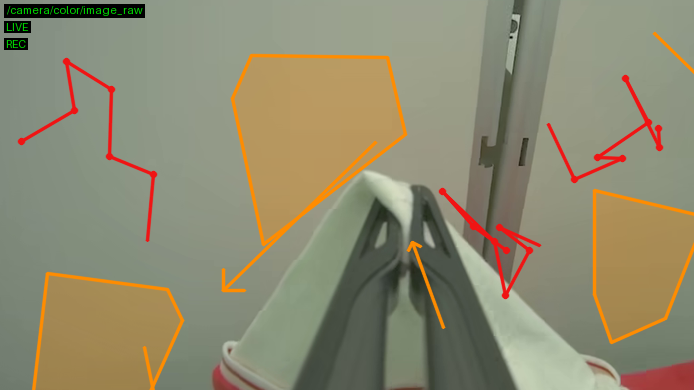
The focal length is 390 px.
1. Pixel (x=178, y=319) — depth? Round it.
48 centimeters
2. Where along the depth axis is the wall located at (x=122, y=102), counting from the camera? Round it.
39 centimeters
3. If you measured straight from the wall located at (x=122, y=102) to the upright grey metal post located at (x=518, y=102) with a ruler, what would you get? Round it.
42 centimeters
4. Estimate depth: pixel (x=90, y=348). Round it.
49 centimeters
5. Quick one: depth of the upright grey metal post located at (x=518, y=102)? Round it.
42 centimeters
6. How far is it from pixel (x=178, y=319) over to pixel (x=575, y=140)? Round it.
53 centimeters
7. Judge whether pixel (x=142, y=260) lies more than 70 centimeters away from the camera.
no
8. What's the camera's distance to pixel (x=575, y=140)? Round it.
44 centimeters
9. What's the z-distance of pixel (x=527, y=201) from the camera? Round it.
46 centimeters
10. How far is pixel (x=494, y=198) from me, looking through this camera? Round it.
47 centimeters
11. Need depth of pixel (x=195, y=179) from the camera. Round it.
43 centimeters
